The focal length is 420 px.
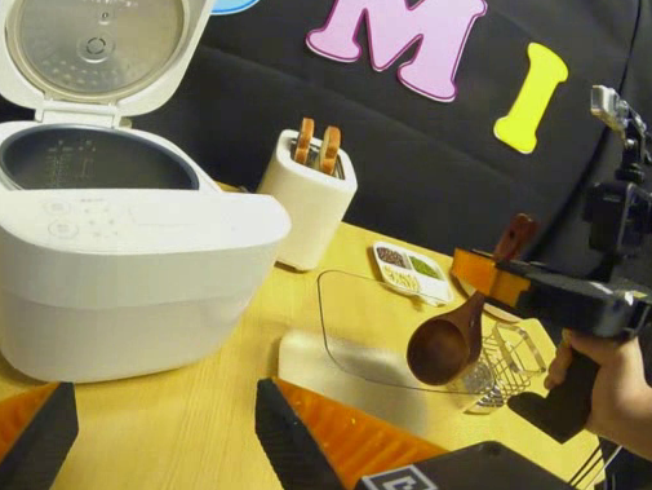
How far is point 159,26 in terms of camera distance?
1.236 ft

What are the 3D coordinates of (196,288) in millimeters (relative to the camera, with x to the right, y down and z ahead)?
(-85, 34, 265)

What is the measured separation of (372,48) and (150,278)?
74.0 centimetres

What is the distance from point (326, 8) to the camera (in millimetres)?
699

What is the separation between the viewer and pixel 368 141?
2.847 feet

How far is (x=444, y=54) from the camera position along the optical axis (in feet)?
2.610

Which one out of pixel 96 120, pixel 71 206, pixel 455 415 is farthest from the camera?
pixel 455 415

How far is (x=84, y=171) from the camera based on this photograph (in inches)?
16.66

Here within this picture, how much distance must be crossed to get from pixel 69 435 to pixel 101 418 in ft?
0.640

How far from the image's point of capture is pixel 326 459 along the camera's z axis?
104 millimetres

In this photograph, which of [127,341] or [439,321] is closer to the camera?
[127,341]

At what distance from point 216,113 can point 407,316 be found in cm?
55.6

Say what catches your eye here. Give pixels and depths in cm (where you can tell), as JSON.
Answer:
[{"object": "white rice cooker", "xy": [120, 269], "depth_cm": 21.5}, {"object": "white toaster", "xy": [307, 198], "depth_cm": 55.9}, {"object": "wire basket", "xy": [502, 367]}, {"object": "clear glass dish", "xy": [366, 335]}, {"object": "wooden spoon", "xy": [446, 345]}]

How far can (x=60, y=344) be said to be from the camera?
235 mm

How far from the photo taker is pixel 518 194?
1.029 meters

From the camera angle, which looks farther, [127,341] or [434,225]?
[434,225]

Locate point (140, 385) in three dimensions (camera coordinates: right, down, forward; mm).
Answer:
(-155, 149, 327)

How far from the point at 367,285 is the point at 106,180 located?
1.454 feet
